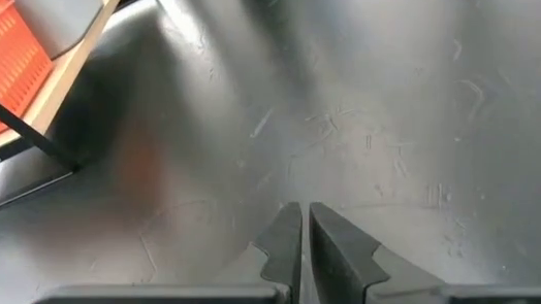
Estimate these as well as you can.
**Question:** The surface at x=274, y=25 is how far from the camera (centimeters)?
**Answer:** Around 28.9 cm.

**Question:** What's the depth to the surface at x=215, y=267 (centimeters)?
**Answer:** I'd estimate 15.8 cm.

**Question:** Estimate the distance between the camera and the surface at x=224, y=295. (in centimeters)
**Answer:** The camera is 3.4 cm from the surface at x=224, y=295.

**Question:** is the surface at x=351, y=51 closer than 50 cm to the camera
(Y/N)
**Answer:** Y

**Question:** Need the camera-distance difference: the surface at x=505, y=33 minus the surface at x=399, y=203. (in centimeters)
**Answer:** The gap is 3.5 cm.

**Question:** Quick one: depth of the surface at x=189, y=230 (centimeters)?
**Answer:** Somewhere near 18.0 cm.

**Question:** Could you work out the distance between the surface at x=505, y=33 and the surface at x=189, y=230 (centimeters)?
**Answer:** Just about 19.9 cm.

